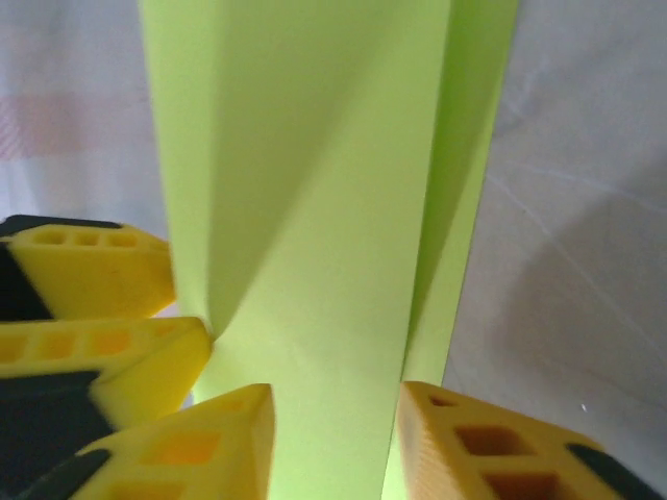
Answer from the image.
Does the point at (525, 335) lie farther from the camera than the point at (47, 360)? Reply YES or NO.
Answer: NO
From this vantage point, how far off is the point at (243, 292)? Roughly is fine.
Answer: 127 millimeters
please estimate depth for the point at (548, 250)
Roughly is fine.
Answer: 71 millimeters
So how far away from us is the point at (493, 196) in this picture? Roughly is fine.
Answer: 75 millimeters
